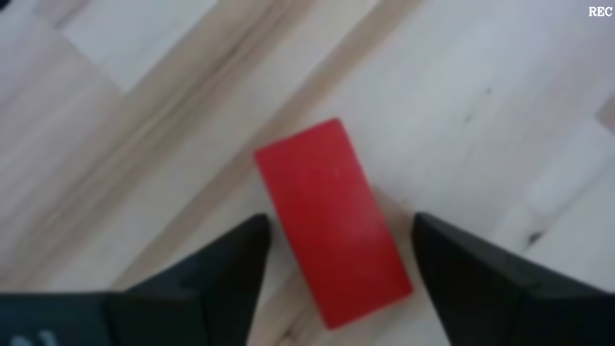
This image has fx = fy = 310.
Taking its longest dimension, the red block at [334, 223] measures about 4.9 centimetres.
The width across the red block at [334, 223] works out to 2.4 centimetres.
